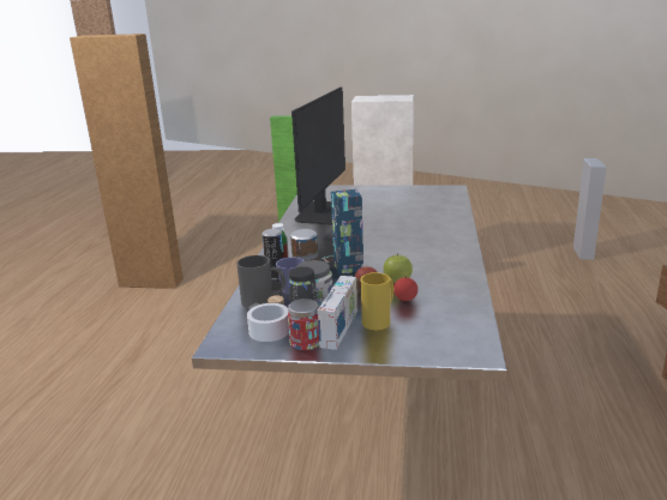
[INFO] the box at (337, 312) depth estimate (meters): 1.30
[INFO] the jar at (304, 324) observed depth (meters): 1.29
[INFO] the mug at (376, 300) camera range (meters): 1.36
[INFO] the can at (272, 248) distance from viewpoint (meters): 1.62
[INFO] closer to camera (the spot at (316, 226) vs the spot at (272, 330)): spot at (272, 330)
